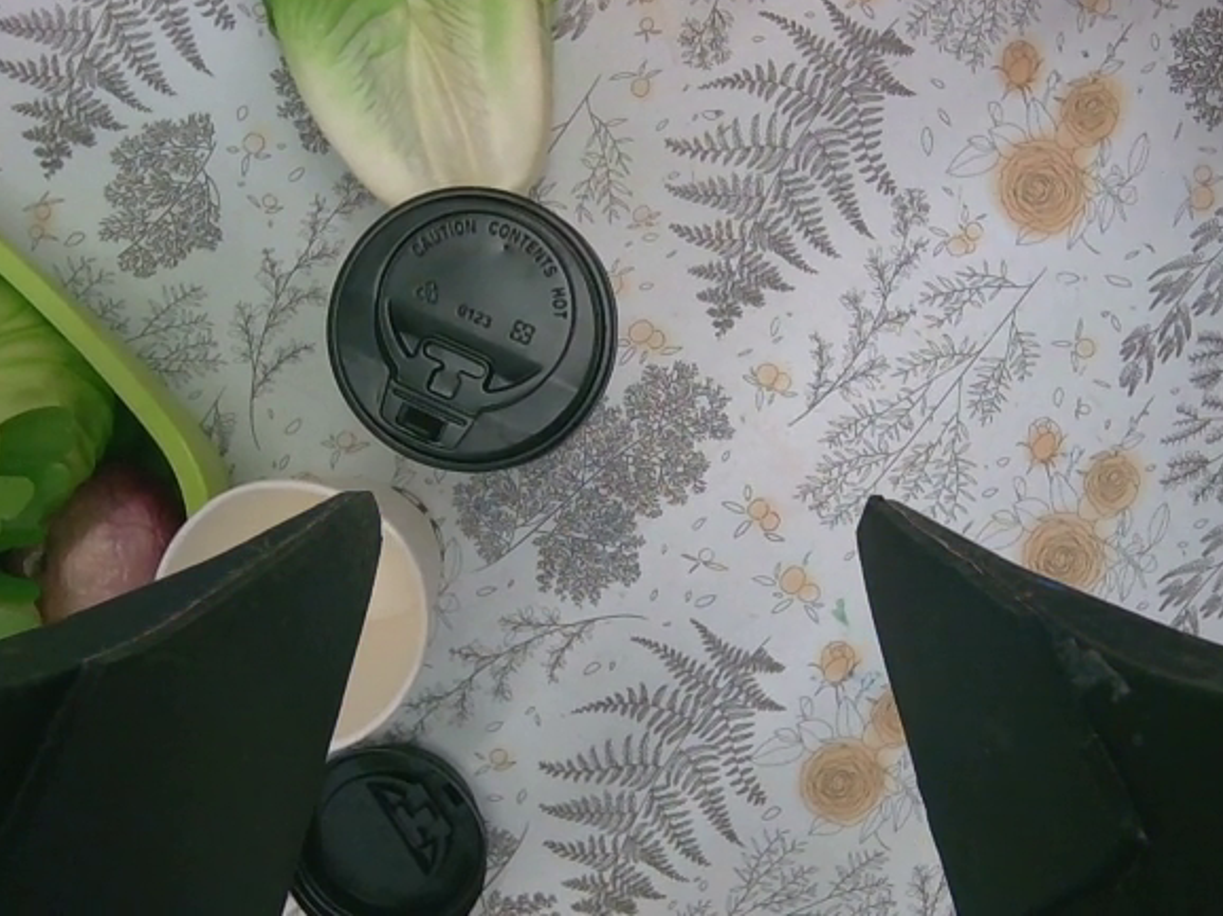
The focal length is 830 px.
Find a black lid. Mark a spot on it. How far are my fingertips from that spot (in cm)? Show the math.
Where the fingertips would meet: at (618, 516), depth ≈ 14.9 cm
Black lid: at (470, 314), depth ≈ 25.2 cm
Forward = object depth − fingertip depth = 25.2 − 14.9 = 10.3 cm
Right of the fingertips ≈ -4.6 cm
Down from the fingertips ≈ -4.9 cm
Straight-line distance = √(forward² + right² + down²) = √(10.3² + (-4.6)² + (-4.9)²) = 12.3 cm
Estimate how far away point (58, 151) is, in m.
0.354
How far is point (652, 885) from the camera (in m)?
0.382
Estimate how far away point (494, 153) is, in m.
0.295
